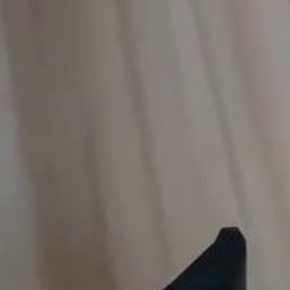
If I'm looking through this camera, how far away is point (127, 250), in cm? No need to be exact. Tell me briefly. Relative to the camera, point (127, 250) sits at a depth of 20 centimetres.
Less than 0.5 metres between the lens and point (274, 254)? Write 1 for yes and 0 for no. 1
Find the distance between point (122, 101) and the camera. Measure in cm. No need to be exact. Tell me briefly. Seen from the camera, point (122, 101) lies at a depth of 21 centimetres.
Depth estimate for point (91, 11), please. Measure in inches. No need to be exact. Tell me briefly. The distance between the lens and point (91, 11) is 8 inches.
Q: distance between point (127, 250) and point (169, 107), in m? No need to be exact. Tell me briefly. The direct distance between point (127, 250) and point (169, 107) works out to 0.07 metres.
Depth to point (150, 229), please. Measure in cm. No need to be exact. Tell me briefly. Point (150, 229) sits 20 centimetres from the camera.
